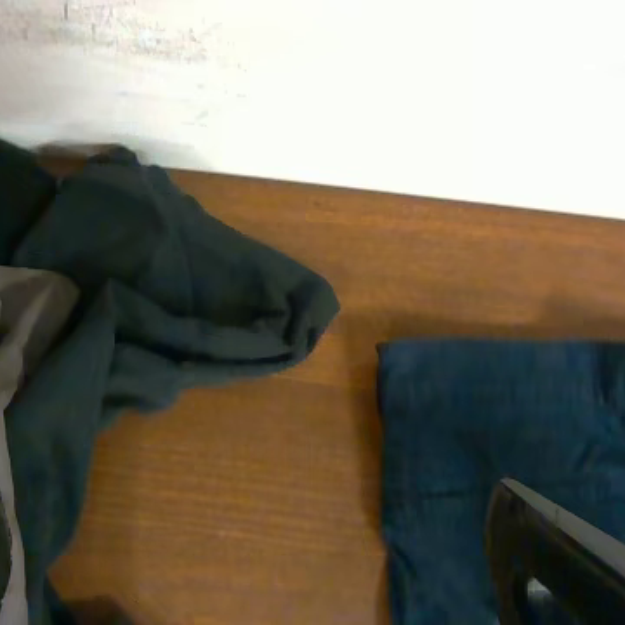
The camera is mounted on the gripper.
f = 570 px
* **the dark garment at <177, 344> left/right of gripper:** left
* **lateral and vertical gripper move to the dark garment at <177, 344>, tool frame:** left 4.2 cm, down 8.5 cm
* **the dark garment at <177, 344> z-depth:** 32.0 cm
